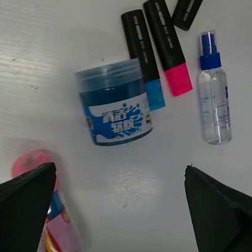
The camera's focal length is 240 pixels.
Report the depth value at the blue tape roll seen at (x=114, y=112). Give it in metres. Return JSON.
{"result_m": 0.208}
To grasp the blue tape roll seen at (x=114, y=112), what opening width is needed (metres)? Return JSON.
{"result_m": 0.060}
